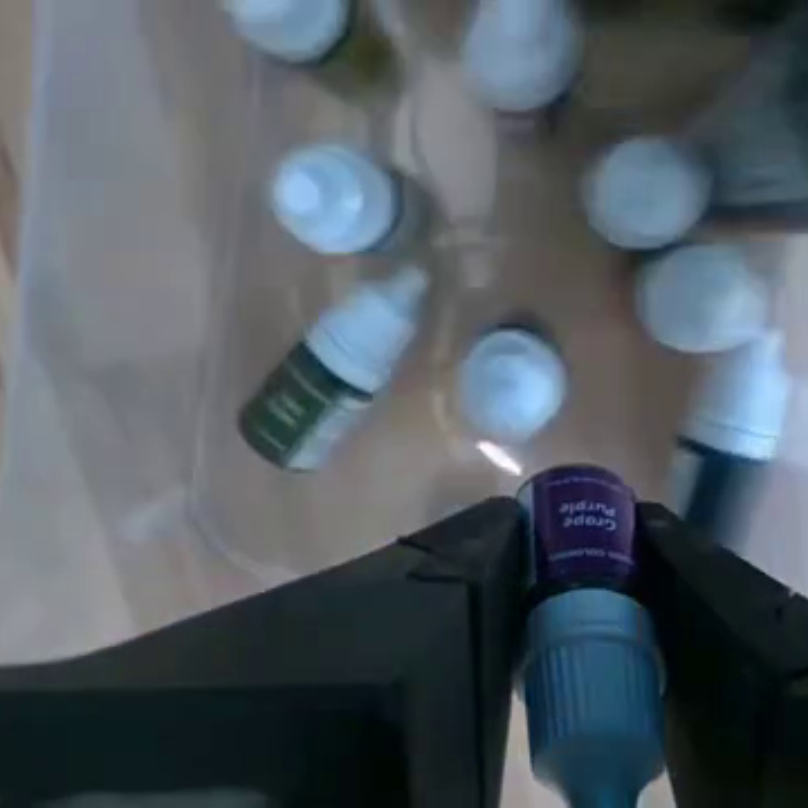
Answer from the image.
Edge to edge, the white cap @ (335, 191) spans 21 mm.
Relative to the camera, the white cap @ (335, 191) sits at a depth of 119 mm.
